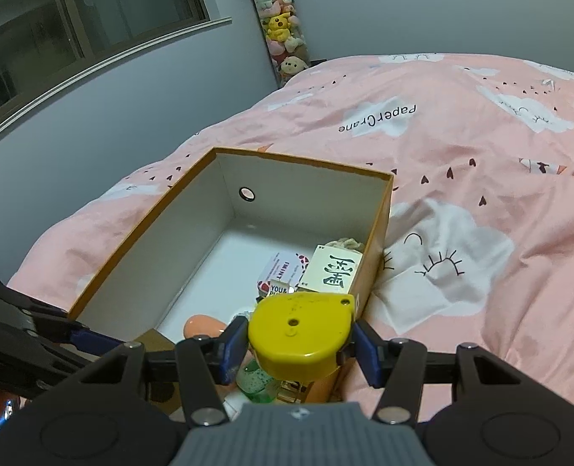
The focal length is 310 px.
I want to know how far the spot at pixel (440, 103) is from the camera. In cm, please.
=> 51.1 cm
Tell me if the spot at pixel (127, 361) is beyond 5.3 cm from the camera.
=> Yes
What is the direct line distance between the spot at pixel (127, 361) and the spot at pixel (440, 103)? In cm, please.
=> 61.6 cm
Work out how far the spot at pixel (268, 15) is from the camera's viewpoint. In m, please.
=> 1.752 m
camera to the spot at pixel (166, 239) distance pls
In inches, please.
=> 13.2 in
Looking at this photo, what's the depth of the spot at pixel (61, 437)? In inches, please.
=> 1.5 in
